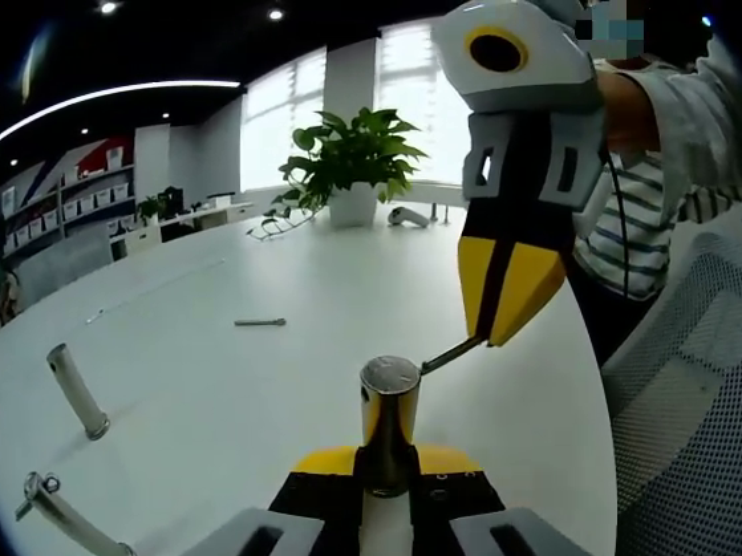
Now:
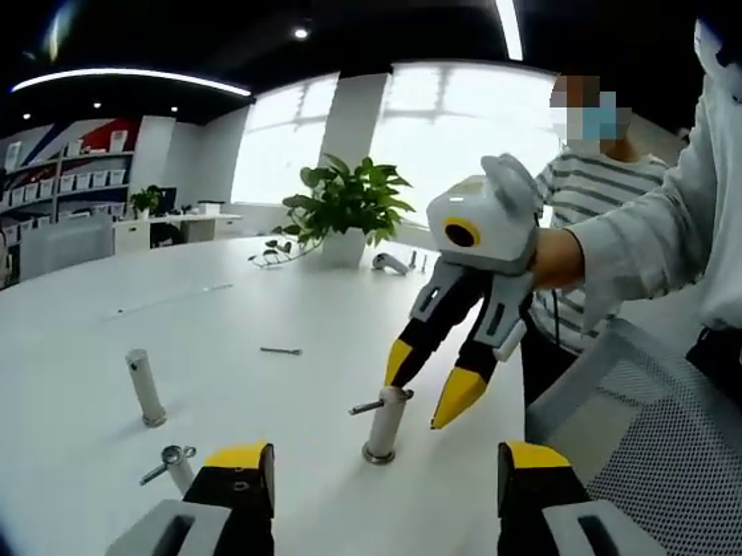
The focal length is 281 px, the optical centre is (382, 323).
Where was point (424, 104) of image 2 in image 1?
[420, 61]
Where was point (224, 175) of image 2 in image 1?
[230, 167]
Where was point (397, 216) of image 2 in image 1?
[409, 167]
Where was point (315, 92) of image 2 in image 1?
[305, 69]
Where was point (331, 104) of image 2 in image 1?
[324, 77]
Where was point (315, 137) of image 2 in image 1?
[314, 112]
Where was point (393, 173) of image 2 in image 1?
[394, 117]
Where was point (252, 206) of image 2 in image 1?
[263, 191]
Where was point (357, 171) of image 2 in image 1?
[355, 124]
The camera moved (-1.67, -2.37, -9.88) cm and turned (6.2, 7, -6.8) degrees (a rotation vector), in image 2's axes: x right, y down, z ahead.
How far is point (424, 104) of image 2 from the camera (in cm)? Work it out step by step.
Match in image 1: (420, 61)
Lens distortion: too large to triangulate
Depth ≈ 210.4 cm
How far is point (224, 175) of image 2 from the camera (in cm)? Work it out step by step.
Match in image 1: (230, 167)
Lens distortion: too large to triangulate
Depth ≈ 348.4 cm
